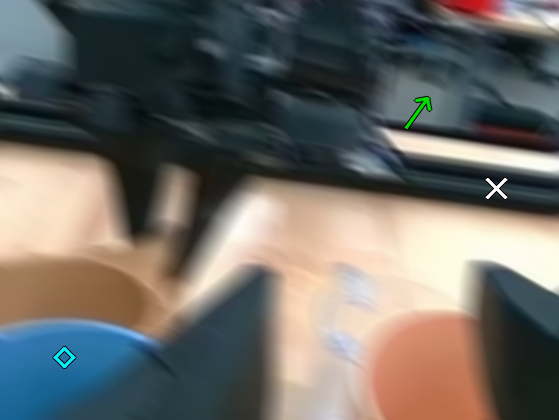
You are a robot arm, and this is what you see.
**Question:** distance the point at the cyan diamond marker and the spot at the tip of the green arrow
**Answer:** Roughly 335.2 cm.

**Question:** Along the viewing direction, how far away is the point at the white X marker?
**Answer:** Estimated at 69.7 cm.

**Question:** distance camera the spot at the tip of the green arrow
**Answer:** Maybe 340.9 cm.

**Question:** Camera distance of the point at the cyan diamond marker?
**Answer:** I'd say 21.6 cm.

